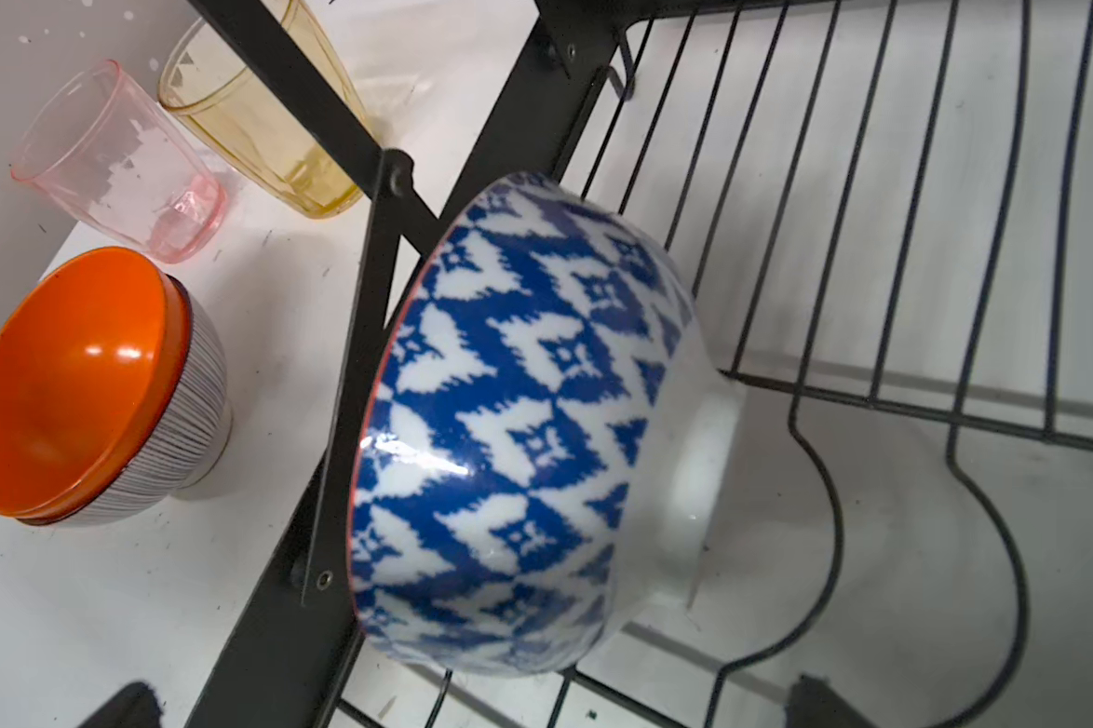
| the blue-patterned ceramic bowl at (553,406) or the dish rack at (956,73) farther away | the dish rack |
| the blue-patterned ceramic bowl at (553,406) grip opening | 6.7 cm |
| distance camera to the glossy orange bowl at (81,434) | 29.7 cm |
